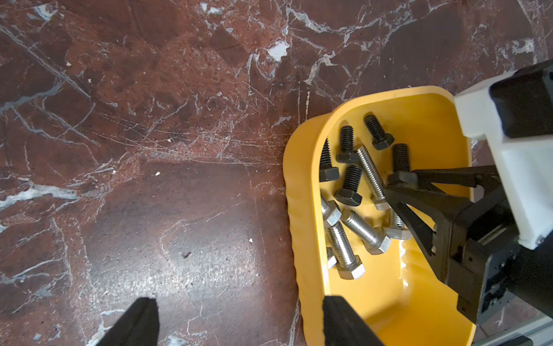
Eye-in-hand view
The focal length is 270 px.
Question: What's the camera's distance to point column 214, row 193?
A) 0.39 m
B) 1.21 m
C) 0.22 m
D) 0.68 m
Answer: C

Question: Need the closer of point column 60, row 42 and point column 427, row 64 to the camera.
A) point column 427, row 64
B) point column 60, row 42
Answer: B

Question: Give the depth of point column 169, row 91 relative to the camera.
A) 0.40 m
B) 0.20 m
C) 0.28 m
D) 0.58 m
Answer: B

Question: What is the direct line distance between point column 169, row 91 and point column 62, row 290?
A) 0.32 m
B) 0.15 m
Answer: B

